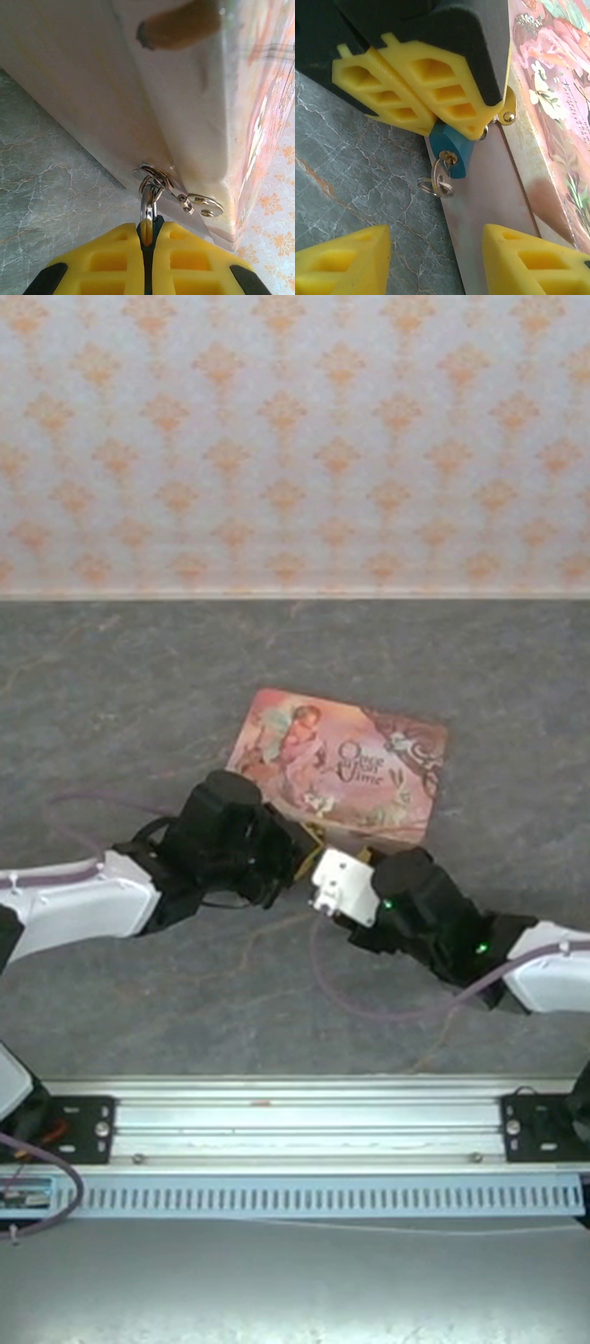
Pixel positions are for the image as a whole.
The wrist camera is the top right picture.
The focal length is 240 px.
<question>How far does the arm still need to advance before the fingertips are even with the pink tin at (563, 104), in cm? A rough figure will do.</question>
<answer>The pink tin at (563, 104) is 7 cm ahead.</answer>
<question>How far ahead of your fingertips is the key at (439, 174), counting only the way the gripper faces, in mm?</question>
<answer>13 mm ahead.</answer>
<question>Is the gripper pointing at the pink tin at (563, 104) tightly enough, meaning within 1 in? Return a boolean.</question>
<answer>False</answer>
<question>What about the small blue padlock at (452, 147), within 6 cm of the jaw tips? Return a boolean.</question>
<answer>True</answer>
